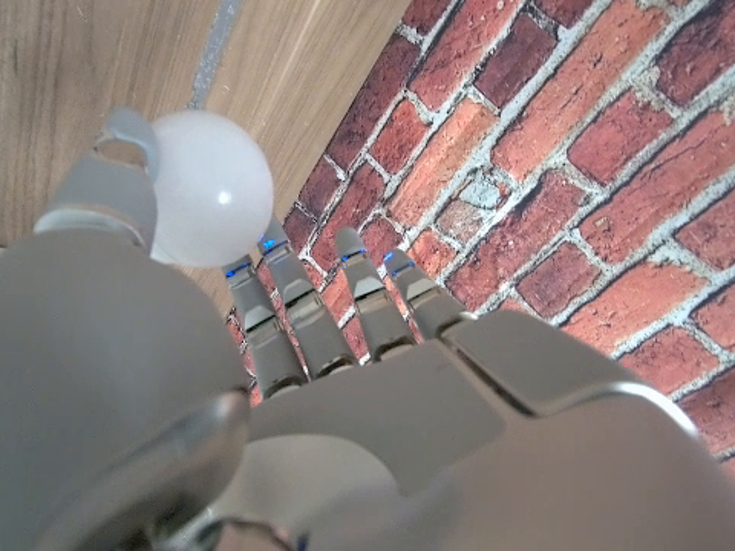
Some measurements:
ok so the spot at (637, 192) and the spot at (378, 221), which one is further away from the camera in this shot
Answer:
It's the spot at (378, 221).
What is the depth value of the spot at (602, 227), in cm?
Answer:
44 centimetres, roughly.
How much distance separates the camera from the spot at (512, 260), in cm?
Answer:
It's roughly 48 centimetres from the lens.
